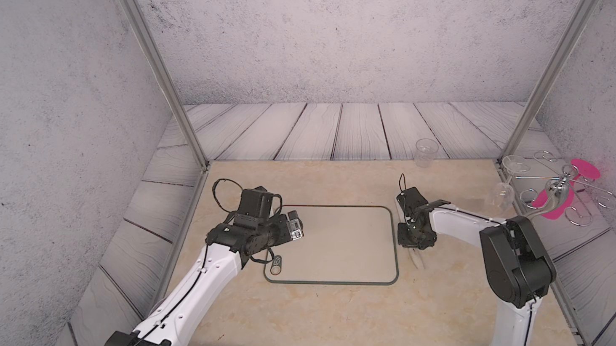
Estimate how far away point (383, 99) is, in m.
1.067
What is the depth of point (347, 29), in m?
0.901
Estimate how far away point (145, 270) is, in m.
0.906
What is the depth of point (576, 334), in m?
0.843
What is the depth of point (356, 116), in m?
1.124
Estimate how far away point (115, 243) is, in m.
0.782
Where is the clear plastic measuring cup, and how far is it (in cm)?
(426, 148), 122.1 cm
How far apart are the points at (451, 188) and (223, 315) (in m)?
0.852
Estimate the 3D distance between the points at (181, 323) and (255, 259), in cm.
23.3
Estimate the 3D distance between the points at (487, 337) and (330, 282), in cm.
43.5
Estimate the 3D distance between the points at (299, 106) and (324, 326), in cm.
69.6
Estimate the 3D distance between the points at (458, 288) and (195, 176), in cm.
101.0
